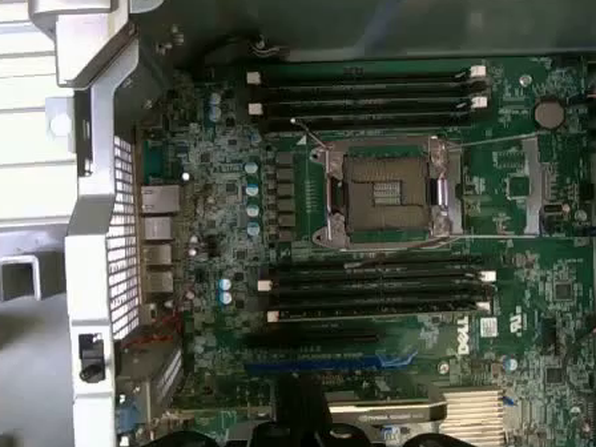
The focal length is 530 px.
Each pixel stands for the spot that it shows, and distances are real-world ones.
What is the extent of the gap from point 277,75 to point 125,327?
19.6 centimetres

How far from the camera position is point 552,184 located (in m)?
0.378

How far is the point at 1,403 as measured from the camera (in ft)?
1.159

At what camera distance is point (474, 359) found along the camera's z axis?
0.374 metres

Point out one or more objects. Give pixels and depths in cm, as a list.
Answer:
- motherboard (498, 347): 37.5 cm

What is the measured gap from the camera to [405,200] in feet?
1.192

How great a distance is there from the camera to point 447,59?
1.214ft

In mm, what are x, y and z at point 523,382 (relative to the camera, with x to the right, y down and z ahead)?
(158, 112, 376)

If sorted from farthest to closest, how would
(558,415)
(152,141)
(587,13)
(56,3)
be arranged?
(558,415), (152,141), (587,13), (56,3)

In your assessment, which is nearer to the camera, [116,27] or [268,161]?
[116,27]

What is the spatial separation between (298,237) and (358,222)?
4.2 cm

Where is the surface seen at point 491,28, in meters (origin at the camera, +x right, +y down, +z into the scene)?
(0.115, -0.116, 0.321)

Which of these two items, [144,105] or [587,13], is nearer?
[144,105]

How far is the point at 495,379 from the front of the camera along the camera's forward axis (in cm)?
37.5

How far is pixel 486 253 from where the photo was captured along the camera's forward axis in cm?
37.4

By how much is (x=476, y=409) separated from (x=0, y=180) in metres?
0.369

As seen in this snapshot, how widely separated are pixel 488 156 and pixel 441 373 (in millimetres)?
155

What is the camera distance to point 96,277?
20.1 cm
